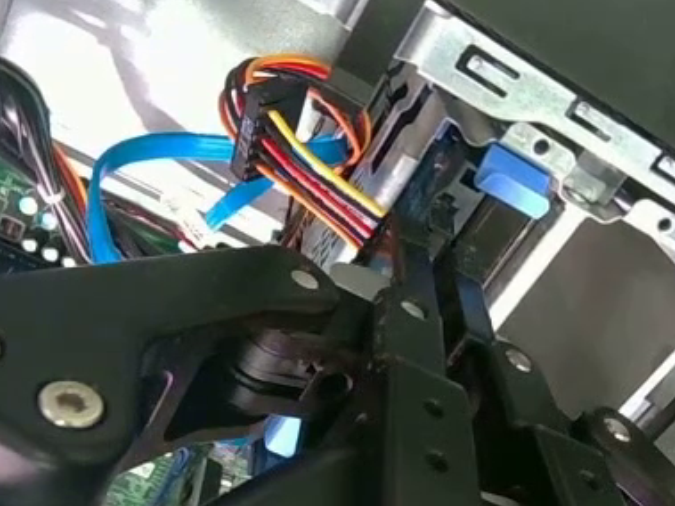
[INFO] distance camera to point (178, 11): 29.5 cm
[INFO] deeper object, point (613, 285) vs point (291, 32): point (291, 32)
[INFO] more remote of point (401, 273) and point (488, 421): point (401, 273)
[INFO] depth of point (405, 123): 17.6 cm
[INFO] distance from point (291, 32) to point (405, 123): 13.9 cm
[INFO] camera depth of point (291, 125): 16.5 cm
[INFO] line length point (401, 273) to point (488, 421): 3.7 cm
